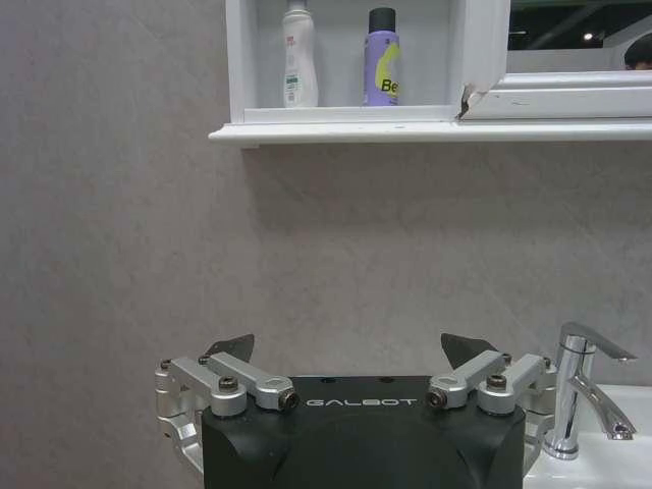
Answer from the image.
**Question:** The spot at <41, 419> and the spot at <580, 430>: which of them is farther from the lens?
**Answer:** The spot at <41, 419>.

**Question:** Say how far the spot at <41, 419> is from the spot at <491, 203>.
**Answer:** About 87.5cm.

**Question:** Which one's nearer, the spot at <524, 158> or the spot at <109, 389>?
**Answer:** The spot at <524, 158>.

